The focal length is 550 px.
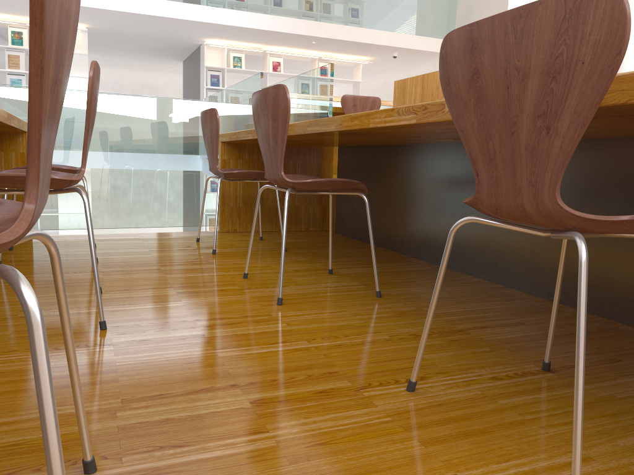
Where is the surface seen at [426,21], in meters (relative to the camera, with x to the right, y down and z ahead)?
(1.82, -3.59, 9.11)

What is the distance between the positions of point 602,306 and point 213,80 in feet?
27.0

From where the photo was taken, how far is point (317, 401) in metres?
1.05

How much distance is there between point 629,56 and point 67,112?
4283mm

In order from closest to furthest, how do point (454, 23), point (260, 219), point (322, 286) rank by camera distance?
point (322, 286) < point (260, 219) < point (454, 23)

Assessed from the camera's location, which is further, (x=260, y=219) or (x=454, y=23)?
(x=454, y=23)

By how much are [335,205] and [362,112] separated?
79.2 inches

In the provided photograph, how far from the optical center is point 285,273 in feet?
7.37

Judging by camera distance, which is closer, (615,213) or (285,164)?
(615,213)

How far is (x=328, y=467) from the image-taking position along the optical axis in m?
0.83

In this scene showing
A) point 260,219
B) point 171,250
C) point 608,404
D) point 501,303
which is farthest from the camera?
point 260,219

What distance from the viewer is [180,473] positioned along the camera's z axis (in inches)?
31.4

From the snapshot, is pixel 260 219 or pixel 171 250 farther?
pixel 260 219

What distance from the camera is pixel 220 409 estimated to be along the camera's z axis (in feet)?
3.30

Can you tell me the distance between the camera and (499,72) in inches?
33.6

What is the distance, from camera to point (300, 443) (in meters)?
0.89

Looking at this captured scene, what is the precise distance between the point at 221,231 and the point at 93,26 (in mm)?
6244

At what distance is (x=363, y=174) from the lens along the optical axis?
3.18 m

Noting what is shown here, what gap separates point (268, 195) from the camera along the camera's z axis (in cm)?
350

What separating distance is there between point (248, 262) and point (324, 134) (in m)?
0.56

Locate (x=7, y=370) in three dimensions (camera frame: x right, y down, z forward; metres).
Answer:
(-0.65, 0.28, 1.15)

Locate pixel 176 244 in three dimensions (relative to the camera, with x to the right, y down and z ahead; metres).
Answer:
(-0.74, 0.04, 2.89)

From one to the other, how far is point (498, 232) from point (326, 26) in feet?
22.9
